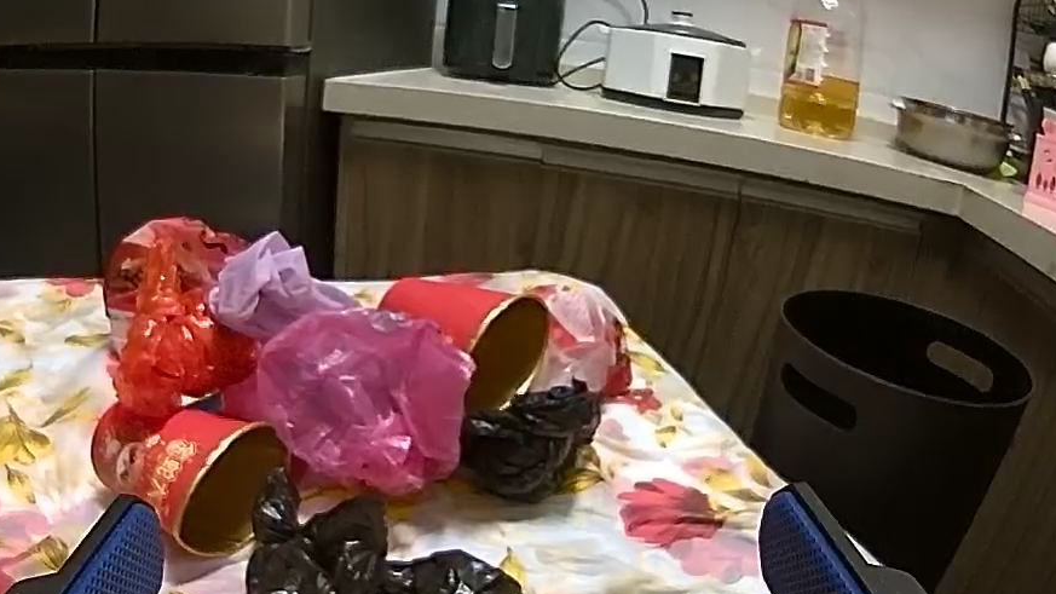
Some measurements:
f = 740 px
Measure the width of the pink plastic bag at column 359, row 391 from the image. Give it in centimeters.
About 10.2 cm
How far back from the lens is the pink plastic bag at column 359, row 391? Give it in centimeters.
About 35.0 cm
